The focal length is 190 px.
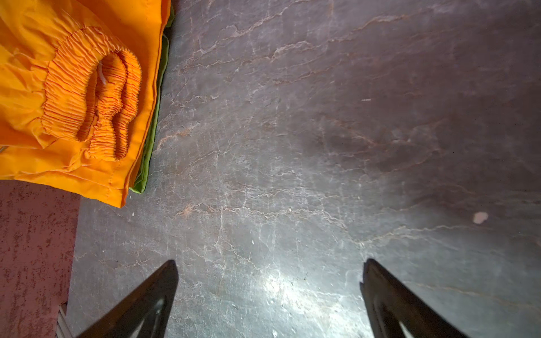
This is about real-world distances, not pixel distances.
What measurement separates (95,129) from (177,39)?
0.17 metres

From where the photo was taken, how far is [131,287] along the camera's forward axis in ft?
1.03

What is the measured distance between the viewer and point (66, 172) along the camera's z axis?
0.884ft

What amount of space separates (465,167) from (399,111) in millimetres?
50

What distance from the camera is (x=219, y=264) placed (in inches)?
8.61

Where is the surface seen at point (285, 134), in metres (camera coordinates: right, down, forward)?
(0.018, -0.027, 0.184)

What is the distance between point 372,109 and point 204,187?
19.6cm

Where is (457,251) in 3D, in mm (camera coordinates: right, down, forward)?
(119, 51, 118)

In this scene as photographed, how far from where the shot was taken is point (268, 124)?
0.638ft

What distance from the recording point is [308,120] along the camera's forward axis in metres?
0.17

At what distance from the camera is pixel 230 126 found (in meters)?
0.22

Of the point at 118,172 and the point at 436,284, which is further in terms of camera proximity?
the point at 118,172

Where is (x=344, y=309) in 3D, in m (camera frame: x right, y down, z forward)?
(0.061, 0.107, 0.149)

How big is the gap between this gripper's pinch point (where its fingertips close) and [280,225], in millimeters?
88

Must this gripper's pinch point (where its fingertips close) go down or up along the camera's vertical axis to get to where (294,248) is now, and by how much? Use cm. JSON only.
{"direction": "down", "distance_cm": 2.1}

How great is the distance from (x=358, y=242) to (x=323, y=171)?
0.06 m

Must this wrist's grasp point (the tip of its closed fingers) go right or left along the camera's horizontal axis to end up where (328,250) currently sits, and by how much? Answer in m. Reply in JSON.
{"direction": "right", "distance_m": 0.052}

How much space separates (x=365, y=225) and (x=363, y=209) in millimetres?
11

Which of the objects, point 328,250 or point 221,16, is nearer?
point 328,250

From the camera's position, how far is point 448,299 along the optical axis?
119 millimetres

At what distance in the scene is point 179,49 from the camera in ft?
0.92

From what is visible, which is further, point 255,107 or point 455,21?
point 255,107

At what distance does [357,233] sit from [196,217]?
0.613 ft

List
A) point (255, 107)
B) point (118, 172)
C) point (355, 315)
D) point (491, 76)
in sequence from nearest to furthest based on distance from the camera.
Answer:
point (491, 76)
point (355, 315)
point (255, 107)
point (118, 172)

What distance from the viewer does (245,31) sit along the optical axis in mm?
217

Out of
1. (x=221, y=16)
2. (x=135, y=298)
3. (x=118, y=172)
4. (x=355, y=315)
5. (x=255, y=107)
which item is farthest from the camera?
(x=118, y=172)

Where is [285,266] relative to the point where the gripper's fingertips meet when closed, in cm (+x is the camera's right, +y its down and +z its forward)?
(1.8, 3.8, 8.3)
